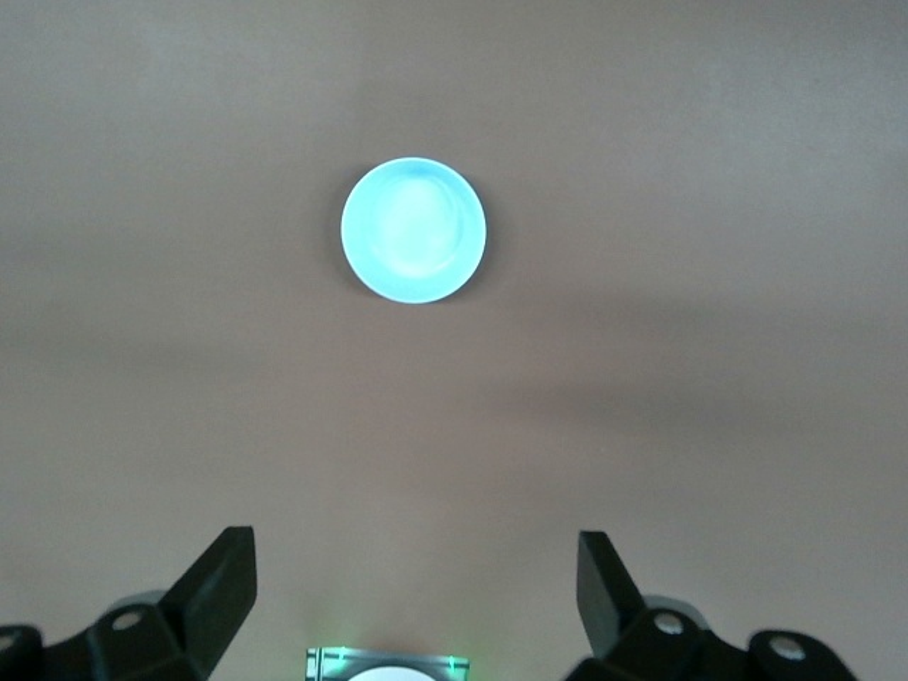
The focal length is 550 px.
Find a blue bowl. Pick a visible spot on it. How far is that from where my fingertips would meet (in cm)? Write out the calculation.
Where the fingertips would meet: at (421, 542), depth ~ 16.4 cm
Blue bowl: at (414, 219), depth ~ 49.8 cm
Forward = object depth - fingertip depth = 49.8 - 16.4 = 33.4 cm
Right of the fingertips ~ -2.8 cm
Down from the fingertips ~ -17.2 cm
Straight-line distance = sqrt(forward**2 + right**2 + down**2) = sqrt(33.4**2 + (-2.8)**2 + (-17.2)**2) = 37.7 cm
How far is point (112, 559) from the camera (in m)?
0.61
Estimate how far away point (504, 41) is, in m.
0.46
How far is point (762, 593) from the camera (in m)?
0.65
